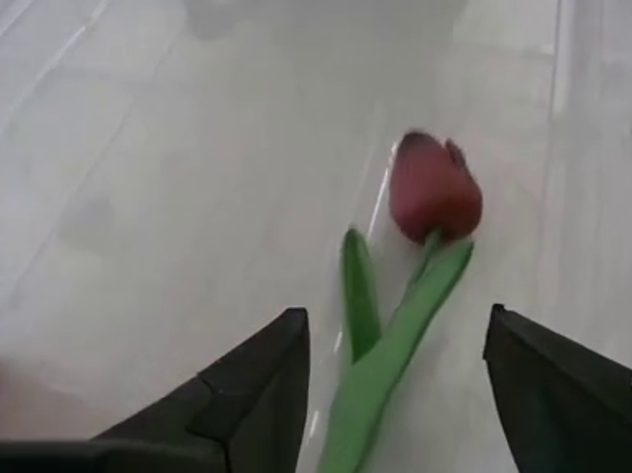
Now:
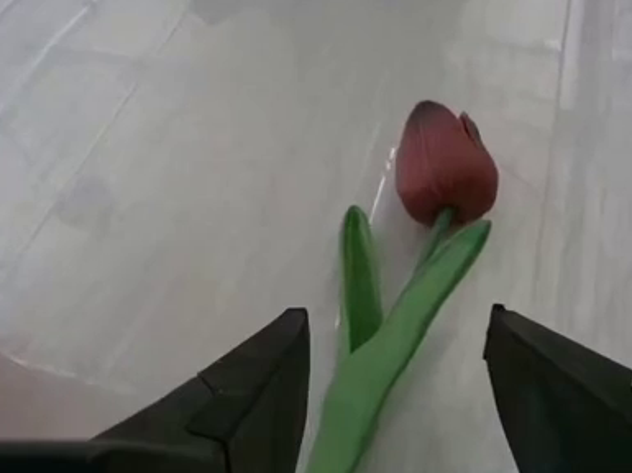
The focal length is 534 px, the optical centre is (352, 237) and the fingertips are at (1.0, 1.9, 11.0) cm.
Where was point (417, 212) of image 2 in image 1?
[410, 233]
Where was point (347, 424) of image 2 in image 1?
[351, 430]
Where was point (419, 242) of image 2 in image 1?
[413, 259]
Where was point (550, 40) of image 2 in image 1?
[537, 57]
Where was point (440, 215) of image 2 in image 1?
[430, 236]
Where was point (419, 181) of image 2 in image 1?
[409, 206]
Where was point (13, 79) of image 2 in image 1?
[12, 101]
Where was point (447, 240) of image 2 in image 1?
[436, 259]
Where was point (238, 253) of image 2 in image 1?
[244, 272]
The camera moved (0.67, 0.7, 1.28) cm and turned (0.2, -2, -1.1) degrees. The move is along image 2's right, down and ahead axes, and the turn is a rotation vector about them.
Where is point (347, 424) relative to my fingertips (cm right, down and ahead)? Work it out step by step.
Match in image 1: (351, 430)
Lens distortion: small
Without the rotation = (351, 430) rotated by (-0.2, 2, 1.1) degrees = (366, 432)
Parallax in x = 366 - 347 = 19 px
Pixels from centre = 366 - 352 = 14 px
Depth = (focal length × move right - pixels from centre × move ahead) / parallax = (534 × 0.67 - 14 × 1.28) / 19 = (357.78 - 17.92) / 19 = 339.86 / 19 = 17.9 cm
Right of the camera = (x - centre x) × depth / focal length = (347 - 352) × 17.9 / 534 = -0.2 cm
Down from the camera = (y - centre y) × depth / focal length = (424 - 237) × 17.9 / 534 = 6.3 cm
From the fingertips = (right, down, depth) - fingertips = (-0.2, 6.3, 17.9) - (1.0, 1.9, 11.0) = (-1.2, 4.4, 6.9) cm
Between the fingers? no
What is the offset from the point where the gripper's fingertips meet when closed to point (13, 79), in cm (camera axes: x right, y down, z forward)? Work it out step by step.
Match in image 1: (12, 101)
Lens distortion: small
Without the rotation = (12, 101) rotated by (-0.2, 2, 1.1) degrees = (40, 100)
Parallax in x = 40 - 13 = 27 px
Pixels from centre = 40 - 352 = -312 px
Depth = (focal length × move right - pixels from centre × move ahead) / parallax = (534 × 0.67 - (-312) × 1.28) / 27 = (357.78 - (-399.36)) / 27 = 757.14 / 27 = 28.0 cm
Right of the camera ≈ -18.0 cm
Down from the camera ≈ -8.4 cm
From the fingertips = (right, down, depth) - fingertips = (-18.0, -8.4, 28.0) - (1.0, 1.9, 11.0) = (-19.0, -10.3, 17.0) cm
Between the fingers? no
